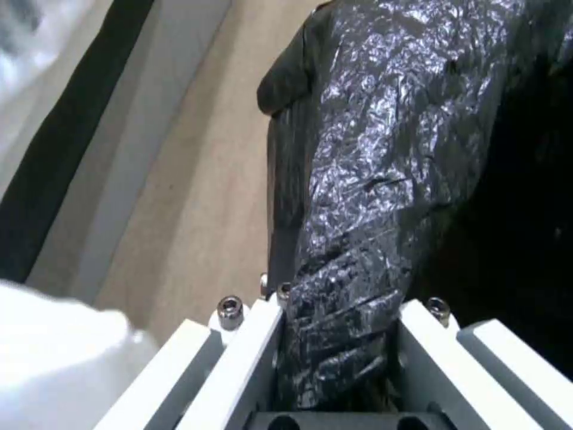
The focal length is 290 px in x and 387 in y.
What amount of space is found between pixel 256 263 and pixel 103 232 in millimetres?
267

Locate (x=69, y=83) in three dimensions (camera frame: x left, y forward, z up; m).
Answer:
(0.253, 0.334, 0.116)

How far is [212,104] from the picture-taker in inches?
25.46

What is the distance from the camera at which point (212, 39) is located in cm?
72.5

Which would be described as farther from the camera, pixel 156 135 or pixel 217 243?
pixel 156 135

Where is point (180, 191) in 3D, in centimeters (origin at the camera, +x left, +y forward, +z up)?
(21.1, 57.2, 4.0)

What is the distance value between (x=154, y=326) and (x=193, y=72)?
43.6 centimetres

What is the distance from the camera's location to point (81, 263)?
1.528 ft

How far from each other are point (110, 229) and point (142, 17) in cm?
27.1

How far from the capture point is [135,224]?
557mm

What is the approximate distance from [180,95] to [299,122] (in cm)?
59.6

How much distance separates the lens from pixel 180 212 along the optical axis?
555 millimetres

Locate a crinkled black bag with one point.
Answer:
[364,179]

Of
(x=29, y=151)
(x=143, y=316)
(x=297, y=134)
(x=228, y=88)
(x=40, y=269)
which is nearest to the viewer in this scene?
(x=297, y=134)

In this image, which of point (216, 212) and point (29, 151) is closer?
point (29, 151)

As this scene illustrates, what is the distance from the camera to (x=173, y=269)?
513 mm

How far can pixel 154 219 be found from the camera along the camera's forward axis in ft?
1.827

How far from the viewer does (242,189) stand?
1.816 ft
